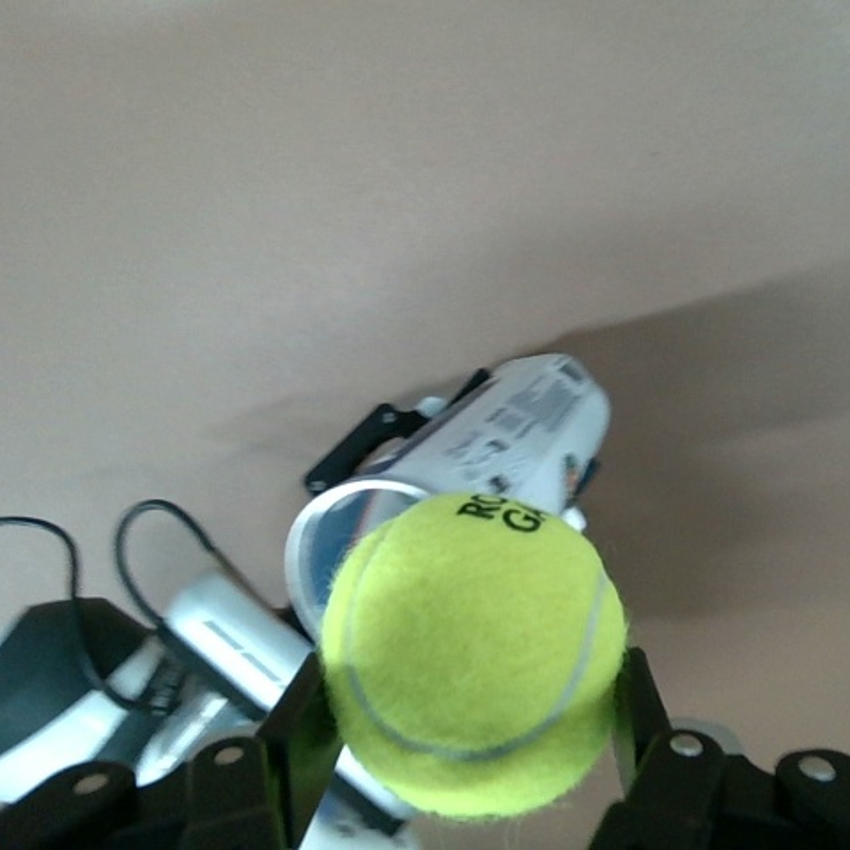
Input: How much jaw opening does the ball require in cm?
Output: 5.7
